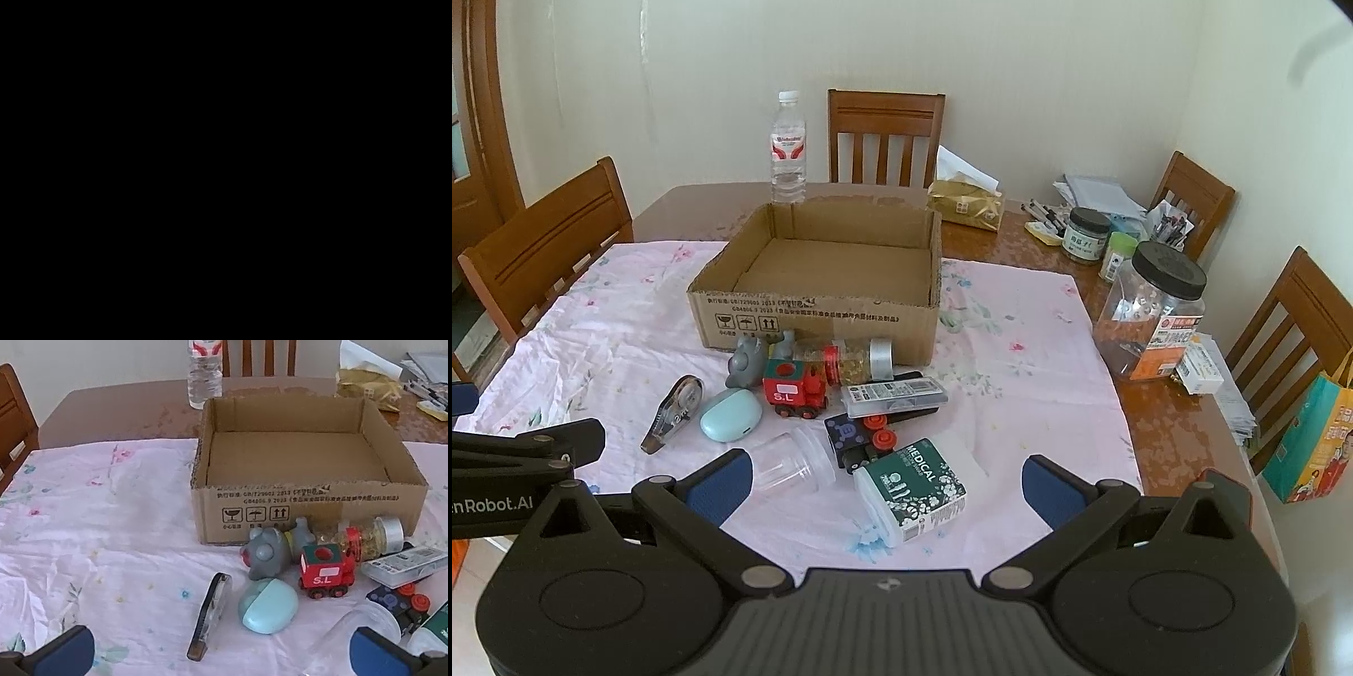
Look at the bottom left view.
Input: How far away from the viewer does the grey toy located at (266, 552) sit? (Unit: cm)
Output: 37.7 cm
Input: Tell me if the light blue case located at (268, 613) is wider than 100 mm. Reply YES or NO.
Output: NO
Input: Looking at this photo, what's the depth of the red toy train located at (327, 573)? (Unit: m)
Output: 0.350 m
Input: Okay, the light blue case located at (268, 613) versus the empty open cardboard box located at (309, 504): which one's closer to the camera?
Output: The light blue case
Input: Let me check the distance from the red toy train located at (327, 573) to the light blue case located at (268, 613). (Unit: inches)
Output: 2.6 in
